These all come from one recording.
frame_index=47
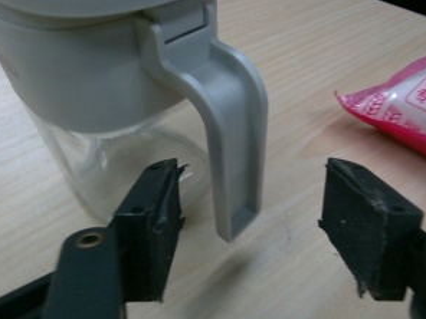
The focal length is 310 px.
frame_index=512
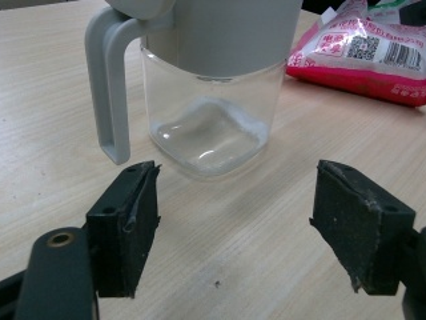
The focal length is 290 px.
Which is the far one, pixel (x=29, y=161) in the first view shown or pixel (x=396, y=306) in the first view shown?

pixel (x=29, y=161) in the first view shown

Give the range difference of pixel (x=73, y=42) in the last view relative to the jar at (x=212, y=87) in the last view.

181 millimetres

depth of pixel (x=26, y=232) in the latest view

145 millimetres

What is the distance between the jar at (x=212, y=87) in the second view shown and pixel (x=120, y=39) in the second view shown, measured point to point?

49 millimetres

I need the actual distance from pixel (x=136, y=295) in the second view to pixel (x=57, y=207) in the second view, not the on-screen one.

69 millimetres

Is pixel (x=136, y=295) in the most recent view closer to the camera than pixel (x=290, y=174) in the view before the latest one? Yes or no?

yes

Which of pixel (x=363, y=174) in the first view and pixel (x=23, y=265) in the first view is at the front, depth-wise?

pixel (x=363, y=174) in the first view

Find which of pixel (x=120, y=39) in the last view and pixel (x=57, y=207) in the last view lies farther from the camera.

pixel (x=57, y=207) in the last view

